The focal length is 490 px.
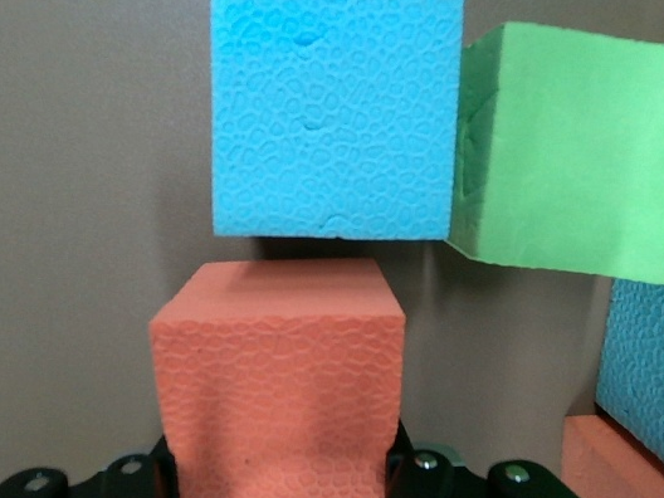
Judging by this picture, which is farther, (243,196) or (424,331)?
(424,331)

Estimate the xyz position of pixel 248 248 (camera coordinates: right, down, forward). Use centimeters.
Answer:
(-3.2, 0.0, 18.5)

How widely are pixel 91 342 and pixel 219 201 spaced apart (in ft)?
0.357

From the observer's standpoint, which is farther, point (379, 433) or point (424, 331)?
point (424, 331)

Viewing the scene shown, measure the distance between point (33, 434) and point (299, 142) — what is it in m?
0.171

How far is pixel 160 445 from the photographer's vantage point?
0.125 m

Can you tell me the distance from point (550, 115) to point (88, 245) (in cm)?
16.1

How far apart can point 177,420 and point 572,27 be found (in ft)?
0.604

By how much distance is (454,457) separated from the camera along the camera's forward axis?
4.79 inches

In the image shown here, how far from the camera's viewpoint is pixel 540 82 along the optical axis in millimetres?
118

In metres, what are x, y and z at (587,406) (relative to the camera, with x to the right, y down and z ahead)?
(0.107, 0.066, 0.205)

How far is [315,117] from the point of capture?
11.6 centimetres

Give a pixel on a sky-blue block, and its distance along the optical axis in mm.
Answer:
[335, 112], 116 mm

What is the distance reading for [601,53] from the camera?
11.8 centimetres

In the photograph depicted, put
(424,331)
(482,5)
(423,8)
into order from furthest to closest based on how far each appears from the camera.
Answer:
(424,331) > (482,5) > (423,8)

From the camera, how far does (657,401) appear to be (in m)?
0.169

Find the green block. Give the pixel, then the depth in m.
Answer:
[584,160], 0.123 m

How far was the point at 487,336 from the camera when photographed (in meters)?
0.197

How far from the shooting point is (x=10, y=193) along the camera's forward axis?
175 millimetres

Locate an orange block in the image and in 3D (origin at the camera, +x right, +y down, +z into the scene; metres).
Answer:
(278, 365), at (-0.012, 0.027, 0.113)
